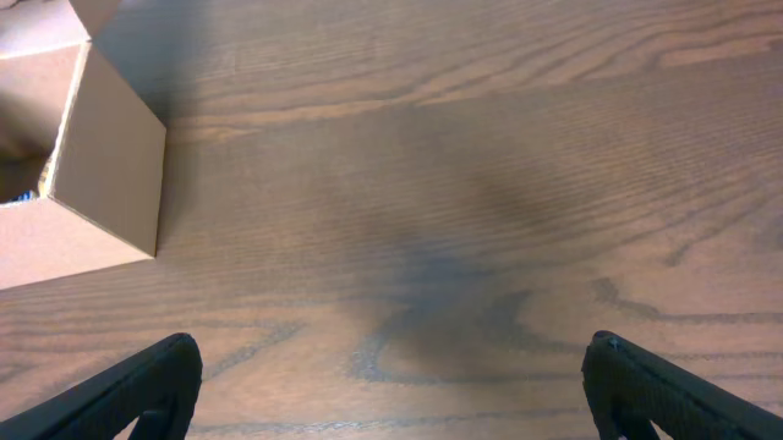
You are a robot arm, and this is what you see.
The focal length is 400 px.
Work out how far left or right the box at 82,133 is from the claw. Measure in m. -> Left 0.200 metres.
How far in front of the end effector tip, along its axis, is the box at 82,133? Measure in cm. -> 18.2 centimetres.
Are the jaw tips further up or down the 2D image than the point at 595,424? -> Up.
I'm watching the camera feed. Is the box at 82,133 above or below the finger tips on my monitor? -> Above.
